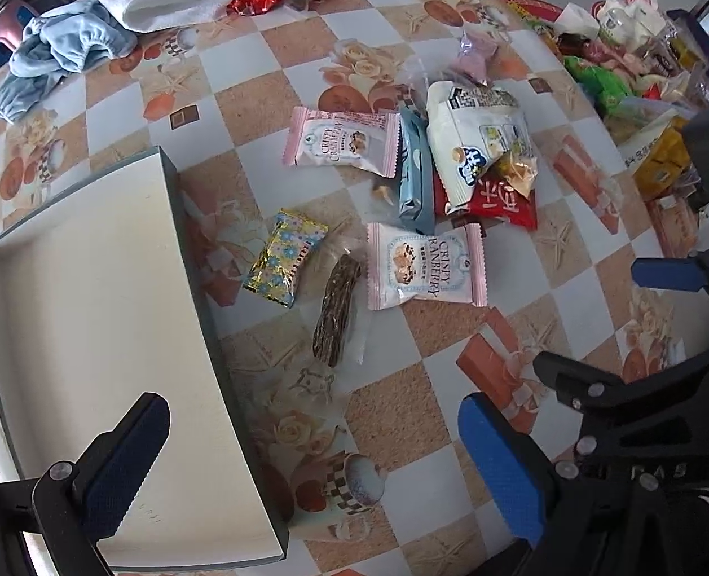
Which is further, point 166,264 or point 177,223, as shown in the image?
point 166,264

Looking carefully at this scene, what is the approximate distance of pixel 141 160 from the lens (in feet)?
0.64

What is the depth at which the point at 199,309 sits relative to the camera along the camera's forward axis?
0.19m

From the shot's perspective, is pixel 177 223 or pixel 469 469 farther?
pixel 469 469

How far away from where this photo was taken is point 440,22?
28.6 cm

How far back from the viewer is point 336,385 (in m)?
0.22

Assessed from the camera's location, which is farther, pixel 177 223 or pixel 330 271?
pixel 330 271

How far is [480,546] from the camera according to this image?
21.1 cm

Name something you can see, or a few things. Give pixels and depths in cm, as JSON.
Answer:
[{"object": "pink Crispy Cranberry packet", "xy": [425, 265], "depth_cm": 21.8}, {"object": "blue packet", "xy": [414, 177], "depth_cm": 22.6}, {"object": "red packet", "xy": [500, 199], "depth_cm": 23.9}, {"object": "dark-rimmed white tray", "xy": [108, 307], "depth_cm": 20.4}, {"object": "gold flowered packet", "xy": [285, 265], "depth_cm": 21.8}, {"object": "white bag", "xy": [476, 132], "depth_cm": 20.5}]

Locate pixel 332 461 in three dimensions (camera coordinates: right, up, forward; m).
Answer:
(-0.012, -0.116, 0.212)

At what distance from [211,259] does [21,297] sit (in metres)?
0.19

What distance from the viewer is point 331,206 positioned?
238 mm

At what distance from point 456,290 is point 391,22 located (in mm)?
278

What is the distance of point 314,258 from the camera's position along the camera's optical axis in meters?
0.23

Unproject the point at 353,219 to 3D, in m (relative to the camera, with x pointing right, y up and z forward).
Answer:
(0.000, 0.047, 0.238)

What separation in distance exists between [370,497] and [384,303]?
13.6 centimetres

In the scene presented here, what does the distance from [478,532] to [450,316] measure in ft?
0.58

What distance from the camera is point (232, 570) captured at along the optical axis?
0.19 metres
